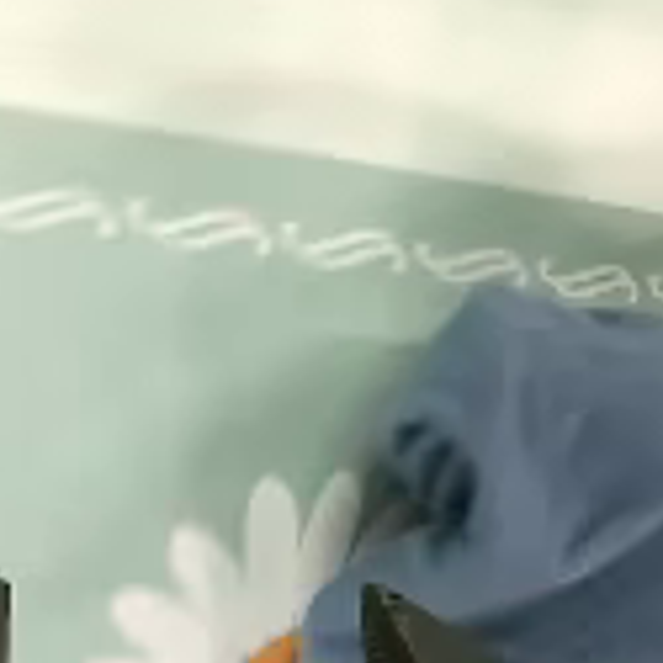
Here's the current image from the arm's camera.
Question: At what distance from the camera does the spot at pixel [331, 151] appear in centimeters?
Answer: Roughly 27.2 centimeters from the viewpoint.

Question: is the camera less than 60 centimeters away from the spot at pixel [495, 34]
Answer: yes

Question: Say the depth of the spot at pixel [347, 548]. Use centimeters.
Answer: About 30.1 centimeters from the camera.

Question: Estimate the camera's range to the spot at pixel [220, 2]. Use centimeters.
Answer: About 25.2 centimeters.

Question: what depth is the spot at pixel [617, 331] at
Use centimeters.
Answer: I'd say 31.0 centimeters.

Question: Work out how far the spot at pixel [591, 617] is from the camera's viewpoint. Use centimeters.
Answer: I'd estimate 30.0 centimeters.

Question: Estimate how far from the lens the spot at pixel [384, 501] is. Use centimeters.
Answer: Around 30.3 centimeters.

